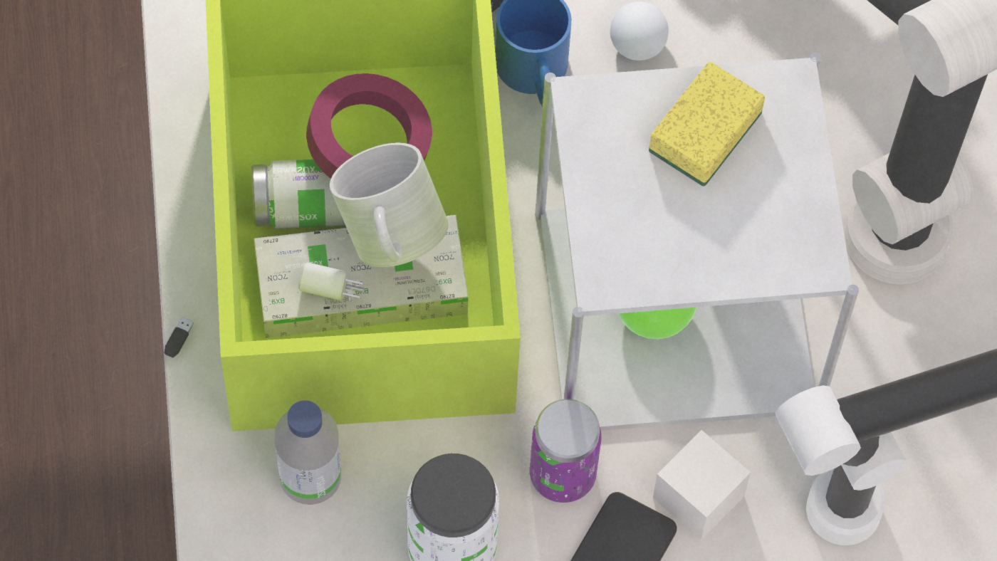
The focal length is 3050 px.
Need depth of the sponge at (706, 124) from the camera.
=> 8.5 feet
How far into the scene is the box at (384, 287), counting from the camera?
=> 9.2 feet
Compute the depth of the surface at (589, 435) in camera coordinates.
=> 8.8 feet
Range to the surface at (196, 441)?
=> 9.1 feet
